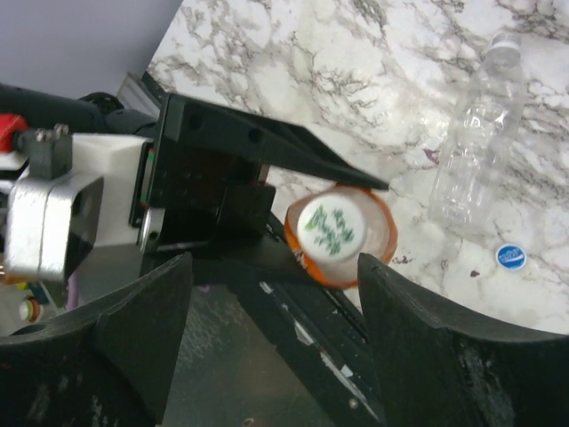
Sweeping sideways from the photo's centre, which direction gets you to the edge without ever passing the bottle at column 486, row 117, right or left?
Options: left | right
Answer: left
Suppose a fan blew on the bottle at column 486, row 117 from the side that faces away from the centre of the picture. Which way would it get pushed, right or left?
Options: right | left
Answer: left
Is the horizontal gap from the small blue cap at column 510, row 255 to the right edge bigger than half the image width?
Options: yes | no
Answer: no
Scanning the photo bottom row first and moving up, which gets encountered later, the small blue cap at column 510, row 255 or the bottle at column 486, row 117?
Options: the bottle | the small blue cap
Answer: the bottle
